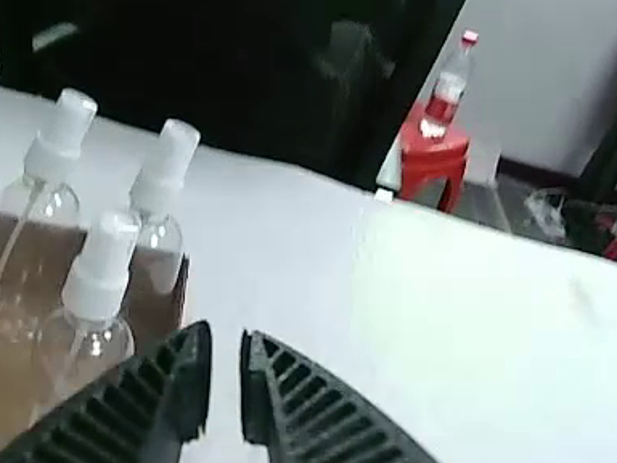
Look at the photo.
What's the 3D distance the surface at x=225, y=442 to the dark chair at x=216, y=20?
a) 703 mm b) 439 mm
b

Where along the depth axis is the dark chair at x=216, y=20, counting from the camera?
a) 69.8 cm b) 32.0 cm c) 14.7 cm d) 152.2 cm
a

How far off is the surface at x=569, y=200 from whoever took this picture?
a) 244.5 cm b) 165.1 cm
a

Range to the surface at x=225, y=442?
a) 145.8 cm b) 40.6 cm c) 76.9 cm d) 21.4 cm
b

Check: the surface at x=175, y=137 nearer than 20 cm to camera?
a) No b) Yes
a

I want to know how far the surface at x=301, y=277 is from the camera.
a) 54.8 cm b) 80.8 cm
a

